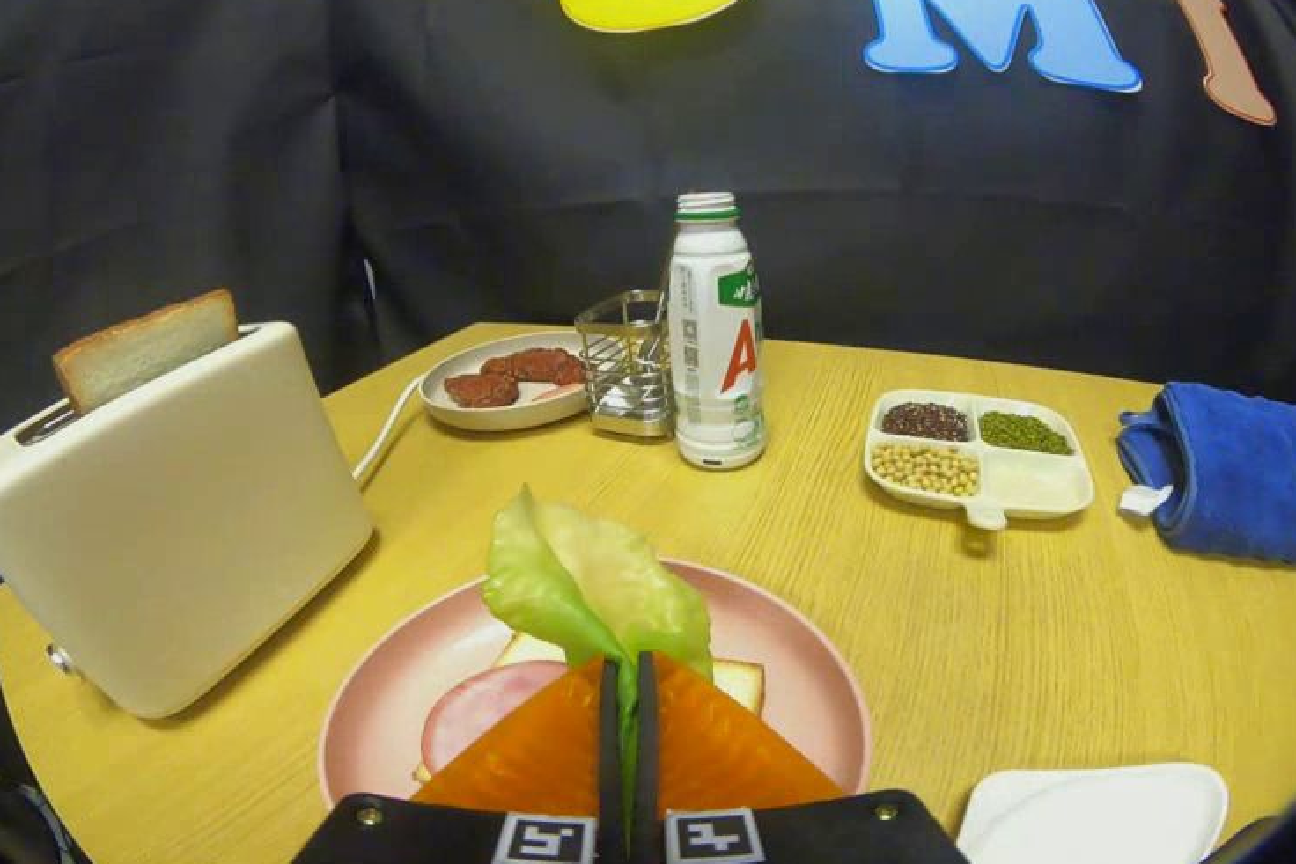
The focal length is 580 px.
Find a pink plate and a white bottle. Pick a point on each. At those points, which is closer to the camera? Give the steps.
Pink plate: at (802, 658), depth ≈ 20.6 cm
White bottle: at (715, 331), depth ≈ 34.0 cm
Comparison: 20.6 < 34.0
Answer: pink plate
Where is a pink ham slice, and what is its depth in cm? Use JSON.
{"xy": [478, 708], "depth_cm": 19.6}
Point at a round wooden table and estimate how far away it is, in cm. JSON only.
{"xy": [1076, 622], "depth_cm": 21.1}
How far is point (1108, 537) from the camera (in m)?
0.256
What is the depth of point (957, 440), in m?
0.356
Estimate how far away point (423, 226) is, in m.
0.805
